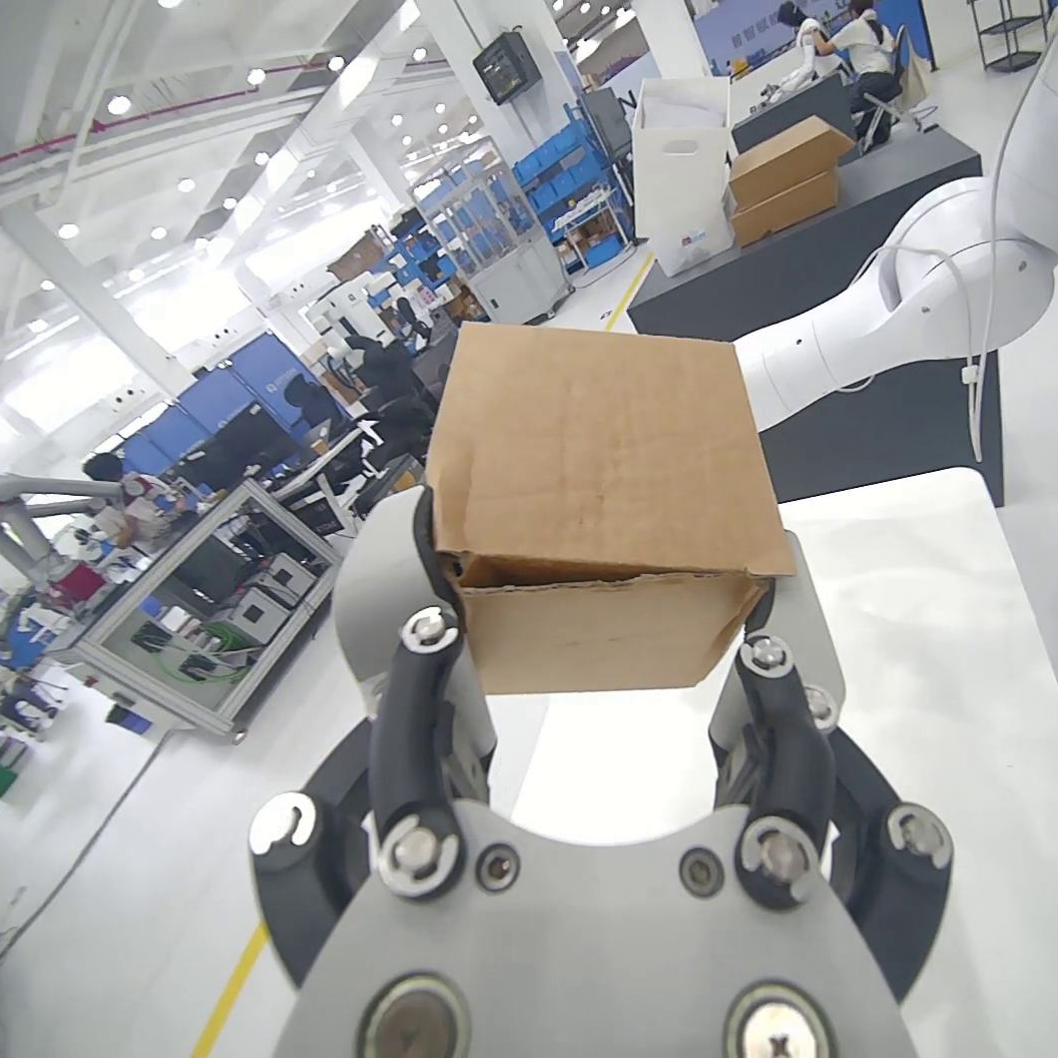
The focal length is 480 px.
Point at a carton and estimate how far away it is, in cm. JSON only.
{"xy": [598, 502], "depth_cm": 10.7}
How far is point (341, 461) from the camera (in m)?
3.45
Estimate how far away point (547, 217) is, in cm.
679.1
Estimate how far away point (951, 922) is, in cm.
34.6
